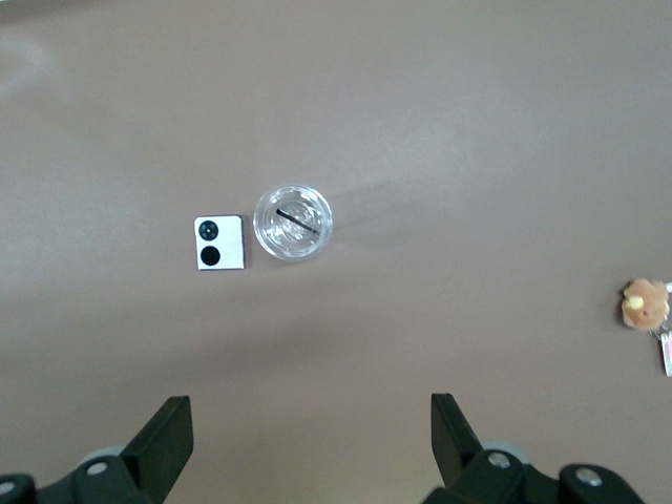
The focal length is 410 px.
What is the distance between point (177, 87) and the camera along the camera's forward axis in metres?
0.63

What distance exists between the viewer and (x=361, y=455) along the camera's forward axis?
2.232ft

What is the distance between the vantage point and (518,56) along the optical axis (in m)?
0.61

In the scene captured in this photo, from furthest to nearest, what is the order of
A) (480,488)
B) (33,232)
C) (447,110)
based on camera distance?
(33,232), (447,110), (480,488)

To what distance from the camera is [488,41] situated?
609 mm

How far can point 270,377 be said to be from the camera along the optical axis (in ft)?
2.21

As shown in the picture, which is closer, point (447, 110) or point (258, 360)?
point (447, 110)

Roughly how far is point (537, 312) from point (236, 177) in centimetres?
52.4

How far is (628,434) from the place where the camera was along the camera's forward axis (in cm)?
66.1

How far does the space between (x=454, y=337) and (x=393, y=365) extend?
10.9 cm

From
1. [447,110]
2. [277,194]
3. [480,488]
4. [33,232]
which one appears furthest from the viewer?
[33,232]

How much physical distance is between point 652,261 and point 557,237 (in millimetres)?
155

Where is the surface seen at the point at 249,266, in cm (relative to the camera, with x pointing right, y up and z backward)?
(-14.4, -2.0, -65.5)

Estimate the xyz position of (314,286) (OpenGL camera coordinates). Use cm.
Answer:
(-3.9, -5.2, -65.5)

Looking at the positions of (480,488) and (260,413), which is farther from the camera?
(260,413)

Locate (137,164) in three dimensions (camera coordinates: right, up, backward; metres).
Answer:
(-0.322, 0.143, -0.646)

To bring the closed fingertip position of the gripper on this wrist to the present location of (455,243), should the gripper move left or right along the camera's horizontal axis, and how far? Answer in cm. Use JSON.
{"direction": "right", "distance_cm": 19.5}

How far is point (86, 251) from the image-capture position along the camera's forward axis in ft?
2.17

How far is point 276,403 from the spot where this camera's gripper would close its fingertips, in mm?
555

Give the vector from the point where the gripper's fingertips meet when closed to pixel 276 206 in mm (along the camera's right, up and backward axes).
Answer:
(-65, 118, -335)

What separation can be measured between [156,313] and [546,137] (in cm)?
68.0

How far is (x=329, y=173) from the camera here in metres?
0.64

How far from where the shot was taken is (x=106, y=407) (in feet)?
2.25

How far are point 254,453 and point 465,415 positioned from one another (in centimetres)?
36.0

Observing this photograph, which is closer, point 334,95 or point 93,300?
point 334,95

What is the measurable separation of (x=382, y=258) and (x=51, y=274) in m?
0.55

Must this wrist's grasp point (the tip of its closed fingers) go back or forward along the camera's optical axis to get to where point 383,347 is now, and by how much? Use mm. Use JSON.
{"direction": "forward", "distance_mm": 497}
